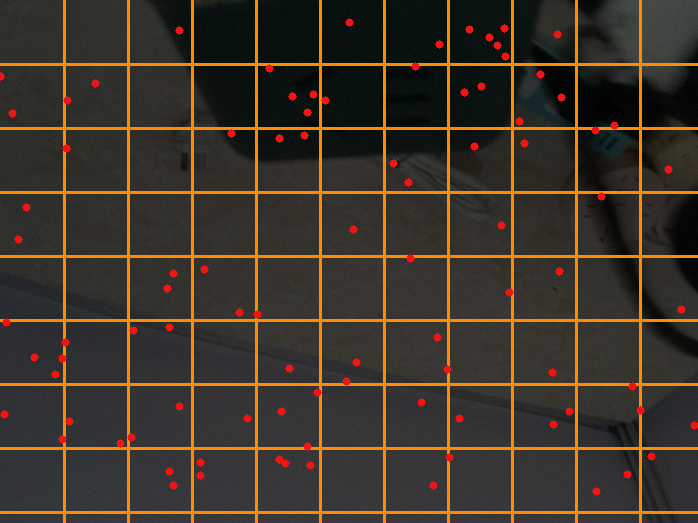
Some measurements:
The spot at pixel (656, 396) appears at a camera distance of 81.5 cm.
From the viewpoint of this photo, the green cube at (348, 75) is 8.0 cm away.
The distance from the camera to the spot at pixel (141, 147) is 45.6 cm.
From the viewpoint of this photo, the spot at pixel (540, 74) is 28.6 cm away.
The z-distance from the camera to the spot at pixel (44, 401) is 50.8 cm.
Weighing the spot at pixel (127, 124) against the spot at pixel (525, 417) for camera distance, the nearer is the spot at pixel (127, 124).
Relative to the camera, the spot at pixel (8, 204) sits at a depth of 48.1 cm.
